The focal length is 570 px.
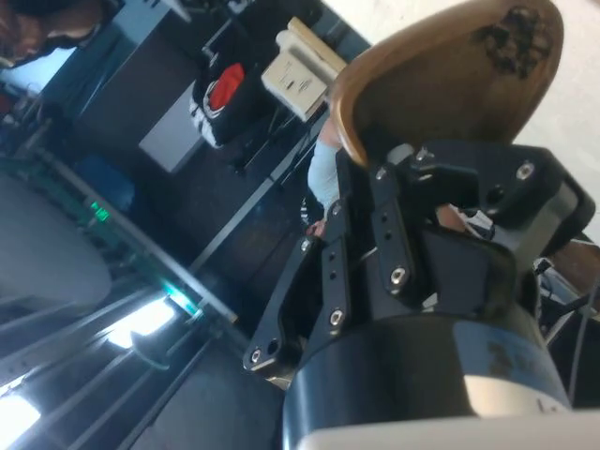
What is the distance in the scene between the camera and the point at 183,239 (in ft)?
16.046

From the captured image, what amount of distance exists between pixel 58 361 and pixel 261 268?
7.515 ft

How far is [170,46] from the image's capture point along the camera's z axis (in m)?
4.494

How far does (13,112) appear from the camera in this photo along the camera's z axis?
4.326 metres

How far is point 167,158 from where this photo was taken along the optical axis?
15.544 ft

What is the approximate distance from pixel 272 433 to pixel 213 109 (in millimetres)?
2506

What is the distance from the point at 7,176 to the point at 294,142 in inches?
85.60

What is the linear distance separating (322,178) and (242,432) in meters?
2.358

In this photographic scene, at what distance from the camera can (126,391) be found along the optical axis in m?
3.210

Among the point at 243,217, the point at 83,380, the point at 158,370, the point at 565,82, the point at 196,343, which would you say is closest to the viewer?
the point at 565,82

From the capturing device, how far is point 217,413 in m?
3.750

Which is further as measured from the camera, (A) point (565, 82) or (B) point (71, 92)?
(B) point (71, 92)

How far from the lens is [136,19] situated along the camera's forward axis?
166.57 inches

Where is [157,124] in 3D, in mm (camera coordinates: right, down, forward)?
(-1184, -907, 4678)

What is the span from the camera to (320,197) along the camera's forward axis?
7.054 feet

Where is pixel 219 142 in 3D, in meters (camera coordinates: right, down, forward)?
(-0.396, -0.449, 2.749)

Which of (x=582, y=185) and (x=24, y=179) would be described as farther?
(x=24, y=179)

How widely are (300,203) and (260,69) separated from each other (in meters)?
2.225

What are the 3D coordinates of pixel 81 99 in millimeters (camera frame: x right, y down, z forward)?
(-1731, -1061, 4506)

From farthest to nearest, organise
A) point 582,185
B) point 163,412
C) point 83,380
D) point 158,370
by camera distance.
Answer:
point 158,370
point 163,412
point 83,380
point 582,185

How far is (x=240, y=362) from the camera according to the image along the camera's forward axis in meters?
4.713

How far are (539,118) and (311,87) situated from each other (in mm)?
893

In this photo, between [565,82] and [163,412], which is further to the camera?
[163,412]
